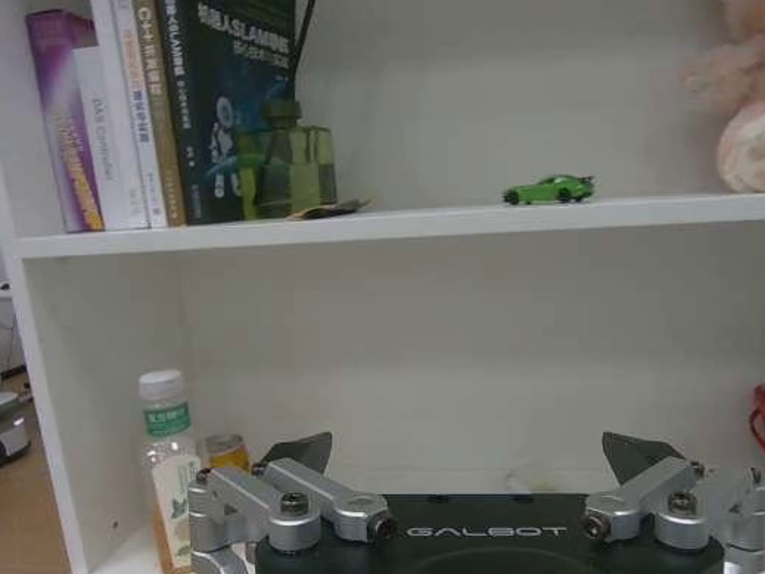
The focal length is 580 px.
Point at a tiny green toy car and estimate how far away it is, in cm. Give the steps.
Location: (550, 189)
Opposite edges: (503, 191), (594, 187)
Size in pixels = √((594 − 503)² + (191 − 187)²) = 91 px
Physical size ≈ 8.2 cm
Distance = focal length × physical size ÷ size in pixels = 580 × 8.2 ÷ 91 = 52.3 cm
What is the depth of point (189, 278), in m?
0.77
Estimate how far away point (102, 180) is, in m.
0.56
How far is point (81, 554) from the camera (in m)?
0.59
